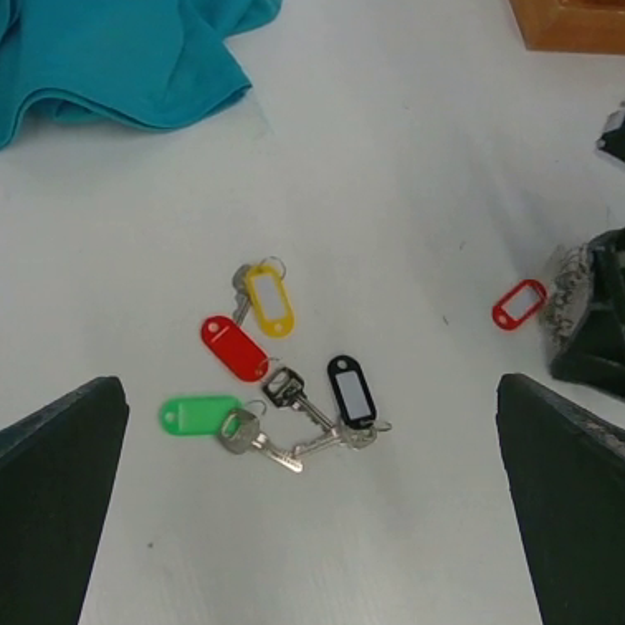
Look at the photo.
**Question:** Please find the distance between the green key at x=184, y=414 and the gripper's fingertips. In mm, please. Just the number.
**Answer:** 230

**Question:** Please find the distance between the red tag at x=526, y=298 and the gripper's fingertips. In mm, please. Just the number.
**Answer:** 342

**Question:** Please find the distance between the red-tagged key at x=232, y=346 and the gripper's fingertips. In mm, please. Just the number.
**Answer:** 241

